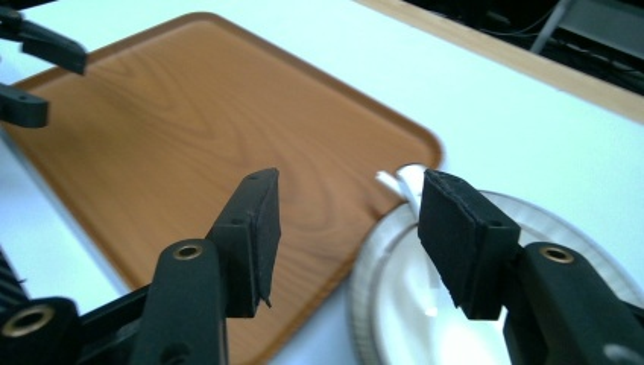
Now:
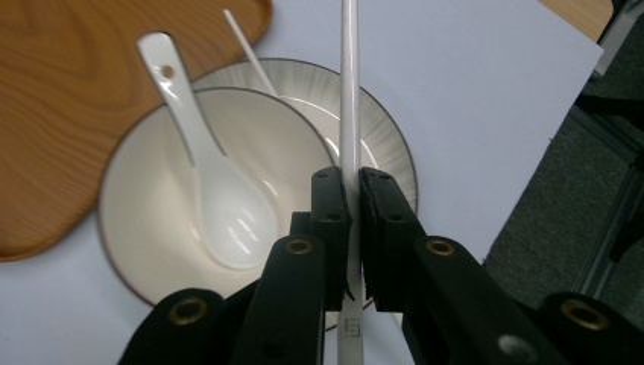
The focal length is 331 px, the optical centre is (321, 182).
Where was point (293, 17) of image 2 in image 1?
[455, 155]
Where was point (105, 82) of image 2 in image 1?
[303, 206]
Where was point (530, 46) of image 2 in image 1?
out of view
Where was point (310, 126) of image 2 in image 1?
hidden
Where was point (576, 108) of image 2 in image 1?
out of view
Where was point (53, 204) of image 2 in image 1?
[259, 319]
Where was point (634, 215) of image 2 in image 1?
out of view
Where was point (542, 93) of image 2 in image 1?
out of view
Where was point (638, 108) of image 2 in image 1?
out of view
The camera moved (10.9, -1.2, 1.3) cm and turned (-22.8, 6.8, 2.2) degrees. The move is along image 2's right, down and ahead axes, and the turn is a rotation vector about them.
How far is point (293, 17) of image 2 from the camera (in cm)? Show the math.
Same point in image 1: (455, 155)
Lens distortion: small
Without the rotation = (455, 155) rotated by (22.8, -6.8, -2.2) degrees = (420, 9)
Shift in x = 420 - 293 = 127 px
Pixels from centre = 420 - 321 = 99 px
Depth = (focal length × move right - pixels from centre × move ahead) / shift = (331 × 10.9 - 99 × 1.3) / 127 = (3607.9 - 128.7) / 127 = 3479.2 / 127 = 27.4 cm
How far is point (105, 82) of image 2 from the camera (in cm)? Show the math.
Same point in image 1: (303, 206)
Lens distortion: small
Without the rotation = (303, 206) rotated by (22.8, -6.8, -2.2) degrees = (259, 71)
Shift in x = 259 - 105 = 154 px
Pixels from centre = 259 - 321 = -62 px
Depth = (focal length × move right - pixels from centre × move ahead) / shift = (331 × 10.9 - (-62) × 1.3) / 154 = (3607.9 - (-80.6)) / 154 = 3688.5 / 154 = 24.0 cm
